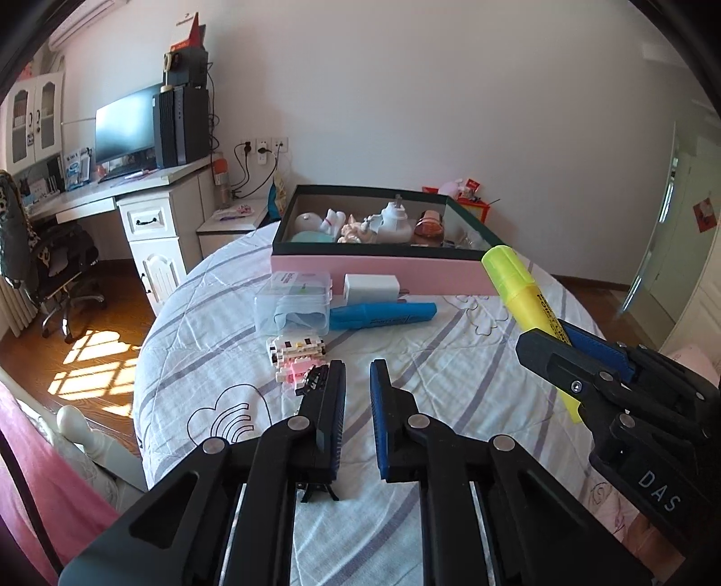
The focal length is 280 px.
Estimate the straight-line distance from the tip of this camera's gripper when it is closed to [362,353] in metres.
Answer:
0.10

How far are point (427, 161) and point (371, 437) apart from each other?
147.8 cm

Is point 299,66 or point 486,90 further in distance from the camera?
point 486,90

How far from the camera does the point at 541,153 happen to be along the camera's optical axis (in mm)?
1272

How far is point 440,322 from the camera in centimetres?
27.0

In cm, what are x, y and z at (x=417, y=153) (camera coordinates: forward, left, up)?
(130.4, -32.9, 76.1)

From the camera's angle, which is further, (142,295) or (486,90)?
(142,295)

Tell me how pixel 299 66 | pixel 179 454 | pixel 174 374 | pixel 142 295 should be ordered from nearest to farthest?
1. pixel 179 454
2. pixel 174 374
3. pixel 299 66
4. pixel 142 295

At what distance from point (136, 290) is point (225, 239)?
2.809 feet

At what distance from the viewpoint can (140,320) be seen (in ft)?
3.82

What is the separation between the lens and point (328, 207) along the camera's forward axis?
18.38 inches

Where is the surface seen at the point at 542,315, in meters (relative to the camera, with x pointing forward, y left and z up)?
(0.111, -0.090, -0.009)

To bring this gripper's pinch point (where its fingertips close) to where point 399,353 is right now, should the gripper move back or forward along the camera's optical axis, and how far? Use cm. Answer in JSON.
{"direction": "forward", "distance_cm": 10.2}

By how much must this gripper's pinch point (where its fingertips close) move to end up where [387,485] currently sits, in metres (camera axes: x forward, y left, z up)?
(0.008, -0.020, -0.078)

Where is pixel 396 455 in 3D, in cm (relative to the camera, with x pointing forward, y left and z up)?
(6.8, -1.2, -4.4)

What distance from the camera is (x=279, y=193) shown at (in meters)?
1.23

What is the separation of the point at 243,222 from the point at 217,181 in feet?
1.05

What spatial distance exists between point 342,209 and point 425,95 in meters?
1.16

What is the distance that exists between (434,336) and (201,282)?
0.863 feet

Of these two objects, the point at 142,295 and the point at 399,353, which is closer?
the point at 399,353

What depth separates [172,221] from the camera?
88.2 centimetres

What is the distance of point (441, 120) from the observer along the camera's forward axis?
3.927 ft

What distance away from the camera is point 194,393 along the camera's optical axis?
0.18 meters

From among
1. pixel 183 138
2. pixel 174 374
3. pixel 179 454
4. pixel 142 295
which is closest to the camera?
pixel 179 454

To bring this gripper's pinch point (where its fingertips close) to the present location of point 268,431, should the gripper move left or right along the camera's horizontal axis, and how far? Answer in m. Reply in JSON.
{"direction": "left", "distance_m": 0.025}

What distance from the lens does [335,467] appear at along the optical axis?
6.9 cm

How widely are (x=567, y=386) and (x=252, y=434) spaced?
0.584ft
